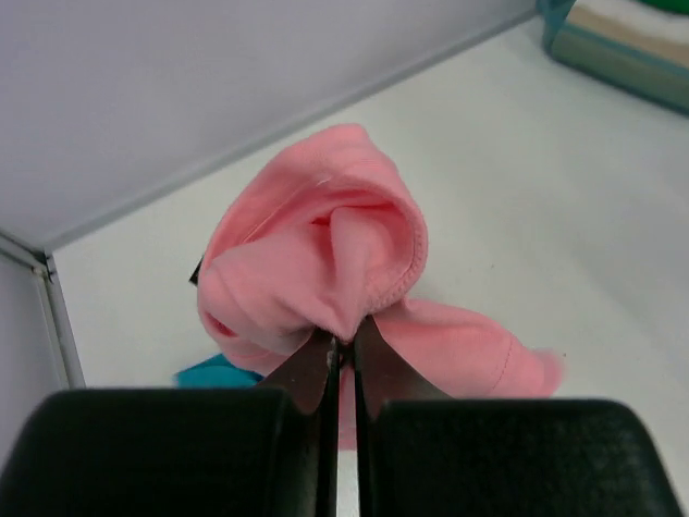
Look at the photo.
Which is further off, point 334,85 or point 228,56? point 334,85
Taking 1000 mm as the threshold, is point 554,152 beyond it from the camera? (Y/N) N
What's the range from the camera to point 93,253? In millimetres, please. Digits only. 637
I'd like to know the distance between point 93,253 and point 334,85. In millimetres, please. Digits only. 454
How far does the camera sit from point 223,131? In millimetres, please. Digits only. 655
